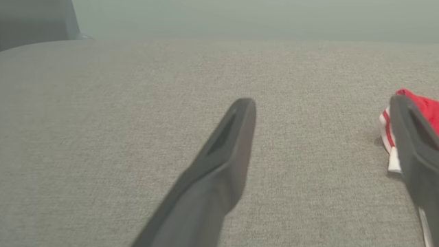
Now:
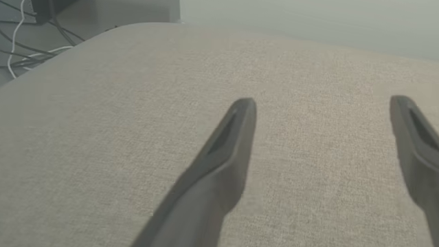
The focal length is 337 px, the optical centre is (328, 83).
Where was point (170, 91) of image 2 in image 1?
[41, 130]
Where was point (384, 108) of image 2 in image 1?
[305, 105]
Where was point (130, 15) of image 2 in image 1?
[33, 35]
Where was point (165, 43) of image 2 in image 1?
[41, 69]
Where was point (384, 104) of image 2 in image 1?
[305, 100]
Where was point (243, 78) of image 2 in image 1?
[136, 97]
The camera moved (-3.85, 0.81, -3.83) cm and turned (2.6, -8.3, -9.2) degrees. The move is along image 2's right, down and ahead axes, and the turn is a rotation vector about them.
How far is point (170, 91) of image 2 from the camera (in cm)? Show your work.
Match in image 1: (41, 130)
Lens distortion: too large to triangulate
Depth ≈ 32.8 cm
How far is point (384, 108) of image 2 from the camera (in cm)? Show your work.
Match in image 1: (305, 105)
Lens distortion: small
Without the rotation = (305, 105) rotated by (-2.6, 8.3, 9.2) degrees = (349, 120)
Disparity in x = 349 - 384 = -35 px
Pixels from centre = 349 - 328 = 21 px
Depth = (focal length * move right - pixels from centre * move ahead) / disparity = (337 * (-3.85) - 21 * (-3.83)) / (-35) = (-1297.45 - (-80.43)) / (-35) = -1217.02 / (-35) = 34.8 cm
